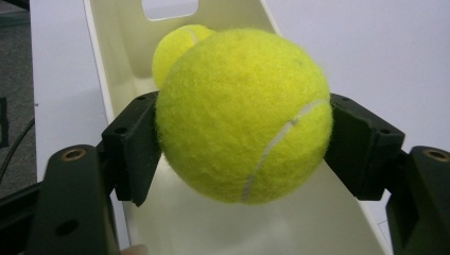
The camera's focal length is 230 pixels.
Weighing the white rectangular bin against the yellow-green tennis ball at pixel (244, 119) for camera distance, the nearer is the yellow-green tennis ball.
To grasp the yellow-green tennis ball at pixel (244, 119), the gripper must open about 5.3 cm.
